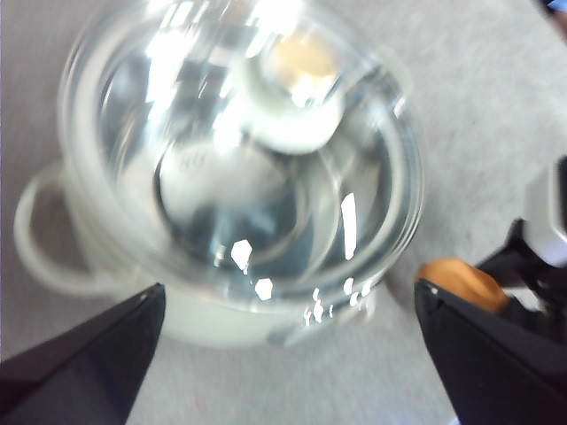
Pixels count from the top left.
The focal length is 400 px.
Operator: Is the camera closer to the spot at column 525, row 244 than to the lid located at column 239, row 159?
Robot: yep
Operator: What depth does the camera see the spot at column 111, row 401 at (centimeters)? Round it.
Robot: about 10 centimeters
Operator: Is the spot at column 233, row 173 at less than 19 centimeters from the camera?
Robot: nope
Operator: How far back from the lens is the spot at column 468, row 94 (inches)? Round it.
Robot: about 23 inches
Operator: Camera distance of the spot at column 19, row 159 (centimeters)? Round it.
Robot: about 34 centimeters
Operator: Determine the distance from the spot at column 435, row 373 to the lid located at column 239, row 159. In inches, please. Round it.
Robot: about 11 inches
